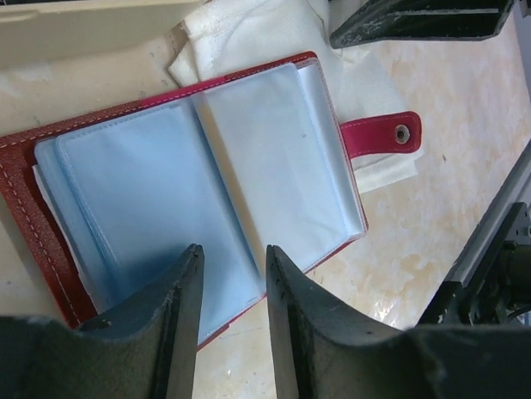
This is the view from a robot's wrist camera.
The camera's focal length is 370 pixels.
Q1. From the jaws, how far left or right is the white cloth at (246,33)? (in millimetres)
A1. right 6 mm

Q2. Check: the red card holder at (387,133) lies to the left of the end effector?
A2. no

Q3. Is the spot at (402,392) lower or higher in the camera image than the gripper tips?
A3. lower

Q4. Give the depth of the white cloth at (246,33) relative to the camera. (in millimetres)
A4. 181 mm

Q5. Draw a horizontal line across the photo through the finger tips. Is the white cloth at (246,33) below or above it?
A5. above

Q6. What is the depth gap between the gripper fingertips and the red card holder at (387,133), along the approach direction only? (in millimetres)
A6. 72 mm

